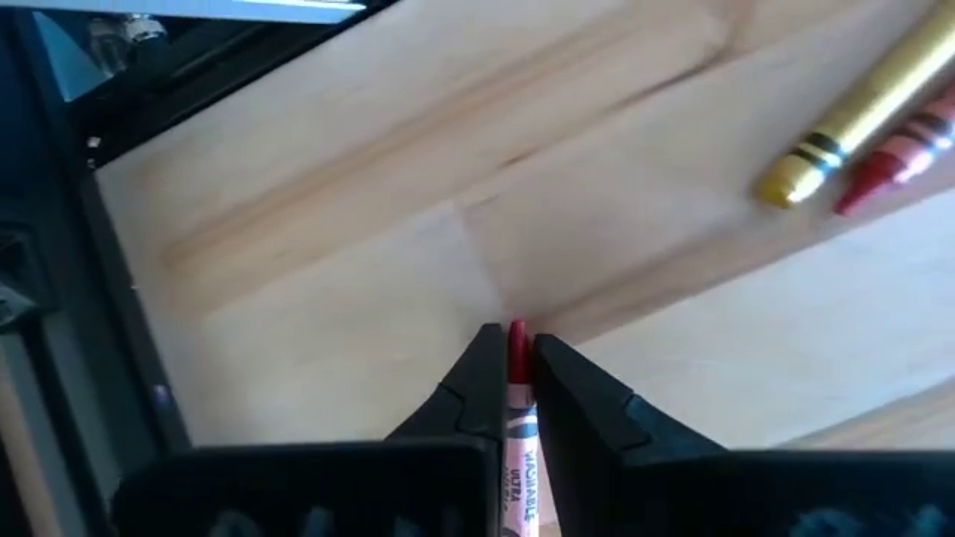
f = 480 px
Question: To crop the pink crayon near <518, 388> out of the photo while keeping the red crayon near <903, 158>, which edge should you trim from: top or bottom?
Answer: bottom

Question: Sweeping a sheet leftward across the whole view, which ends up covered last: the yellow crayon near <919, 57> or the pink crayon near <518, 388>?
Answer: the pink crayon

Question: If the robot grabbed the pink crayon near <518, 388> when it meant to grab the red crayon near <903, 158>, did it err to the right or left?
Answer: left

